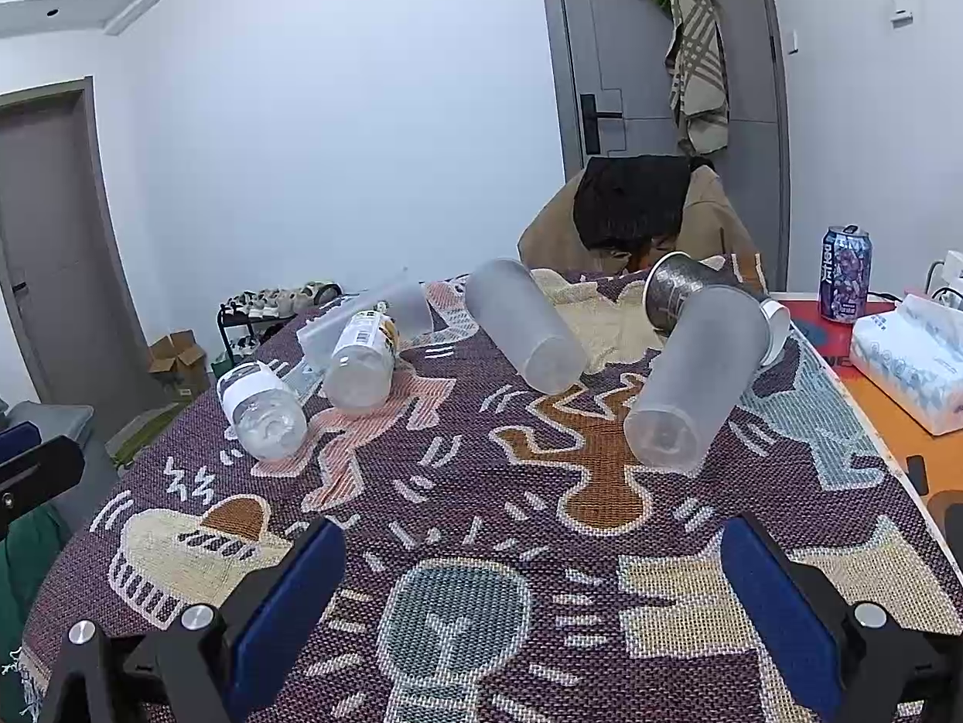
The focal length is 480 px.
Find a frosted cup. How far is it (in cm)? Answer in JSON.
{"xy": [512, 310], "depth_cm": 46.1}
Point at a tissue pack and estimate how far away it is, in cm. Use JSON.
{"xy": [916, 351], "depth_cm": 31.0}
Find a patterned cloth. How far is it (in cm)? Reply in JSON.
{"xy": [533, 663], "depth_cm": 19.6}
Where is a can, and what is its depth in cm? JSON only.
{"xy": [847, 247], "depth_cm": 44.6}
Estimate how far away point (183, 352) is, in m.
2.188
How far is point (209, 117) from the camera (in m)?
1.624
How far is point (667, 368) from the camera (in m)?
0.320
